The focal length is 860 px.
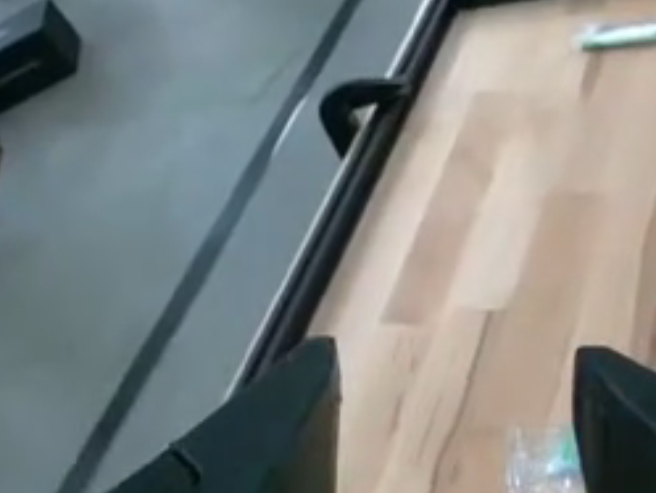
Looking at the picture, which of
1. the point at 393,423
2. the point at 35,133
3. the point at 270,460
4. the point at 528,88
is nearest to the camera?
the point at 270,460

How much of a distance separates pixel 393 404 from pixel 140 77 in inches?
105.04

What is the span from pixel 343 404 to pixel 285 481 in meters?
0.456

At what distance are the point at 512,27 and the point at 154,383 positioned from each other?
1416 millimetres

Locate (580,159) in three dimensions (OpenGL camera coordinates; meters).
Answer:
(0.172, 0.059, -0.568)

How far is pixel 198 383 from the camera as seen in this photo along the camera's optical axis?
1.852 metres

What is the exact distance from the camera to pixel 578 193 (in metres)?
0.550

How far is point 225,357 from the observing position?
6.144ft

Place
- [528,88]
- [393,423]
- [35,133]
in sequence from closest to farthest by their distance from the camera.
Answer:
1. [393,423]
2. [528,88]
3. [35,133]

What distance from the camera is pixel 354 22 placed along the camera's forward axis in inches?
101.95

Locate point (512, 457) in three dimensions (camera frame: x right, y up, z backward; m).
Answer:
(0.098, -0.112, -0.449)

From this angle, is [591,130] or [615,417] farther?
[591,130]

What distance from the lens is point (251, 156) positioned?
2.350 m

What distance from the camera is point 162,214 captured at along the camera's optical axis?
2.360 m

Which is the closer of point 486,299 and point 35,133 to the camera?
point 486,299

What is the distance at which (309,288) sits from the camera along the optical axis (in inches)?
23.40

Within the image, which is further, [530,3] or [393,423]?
[530,3]

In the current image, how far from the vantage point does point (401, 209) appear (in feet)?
2.029

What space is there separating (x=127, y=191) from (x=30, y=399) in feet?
2.296

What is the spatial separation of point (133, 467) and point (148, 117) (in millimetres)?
1335

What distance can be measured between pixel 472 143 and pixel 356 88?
0.112 meters

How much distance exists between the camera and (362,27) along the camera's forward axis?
2.540 metres

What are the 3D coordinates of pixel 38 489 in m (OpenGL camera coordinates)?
(-0.615, -0.517, -1.867)
